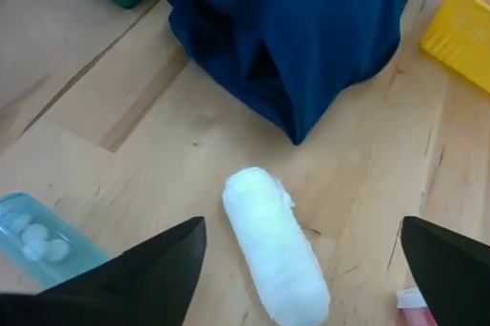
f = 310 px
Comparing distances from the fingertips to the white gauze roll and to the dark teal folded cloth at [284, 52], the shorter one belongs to the white gauze roll.
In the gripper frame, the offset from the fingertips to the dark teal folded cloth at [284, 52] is 7 mm to the left, 60 mm up and 67 mm forward.
